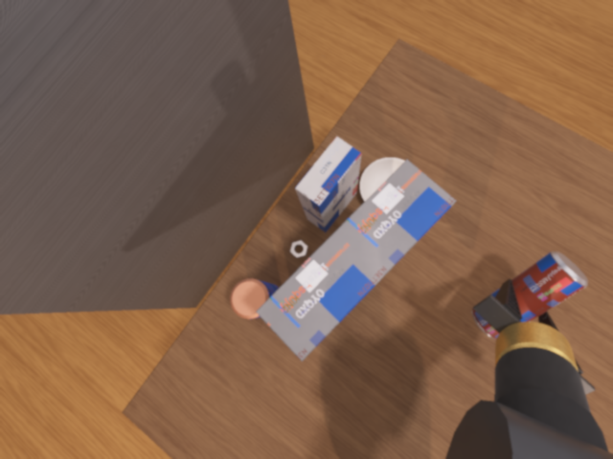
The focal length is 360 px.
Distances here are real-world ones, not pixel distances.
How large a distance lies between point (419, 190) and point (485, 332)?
26.8 centimetres

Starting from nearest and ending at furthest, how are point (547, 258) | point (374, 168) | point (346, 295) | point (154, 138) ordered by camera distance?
1. point (346, 295)
2. point (547, 258)
3. point (374, 168)
4. point (154, 138)

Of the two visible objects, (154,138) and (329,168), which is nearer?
(329,168)

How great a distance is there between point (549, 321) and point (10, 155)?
0.733 metres

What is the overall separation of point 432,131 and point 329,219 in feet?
0.833

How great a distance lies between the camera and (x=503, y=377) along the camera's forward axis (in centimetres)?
31.6

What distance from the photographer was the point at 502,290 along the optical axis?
1.463 ft

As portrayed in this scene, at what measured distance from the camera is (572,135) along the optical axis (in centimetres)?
61.9

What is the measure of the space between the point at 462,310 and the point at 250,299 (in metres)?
0.340

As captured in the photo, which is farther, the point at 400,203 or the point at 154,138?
the point at 154,138

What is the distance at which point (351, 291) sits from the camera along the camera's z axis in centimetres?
31.9

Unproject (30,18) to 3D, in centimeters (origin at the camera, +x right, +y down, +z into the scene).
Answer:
(-32.1, -24.6, 42.1)

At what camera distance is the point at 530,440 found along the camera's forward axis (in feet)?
0.692

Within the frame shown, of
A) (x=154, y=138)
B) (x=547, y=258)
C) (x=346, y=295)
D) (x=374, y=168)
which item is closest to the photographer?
(x=346, y=295)

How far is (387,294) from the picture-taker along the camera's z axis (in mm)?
595

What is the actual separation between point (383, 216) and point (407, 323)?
31.6 cm

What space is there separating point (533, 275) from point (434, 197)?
220 mm

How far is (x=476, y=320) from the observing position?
491 mm

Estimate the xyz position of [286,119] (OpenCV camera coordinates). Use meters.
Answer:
(-0.064, -0.359, 1.175)

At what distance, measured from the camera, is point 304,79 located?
1.666 m

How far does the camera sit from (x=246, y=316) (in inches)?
18.84

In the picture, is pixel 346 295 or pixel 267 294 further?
pixel 267 294

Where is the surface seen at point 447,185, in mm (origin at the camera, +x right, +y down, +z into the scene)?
(243, -75, 622)
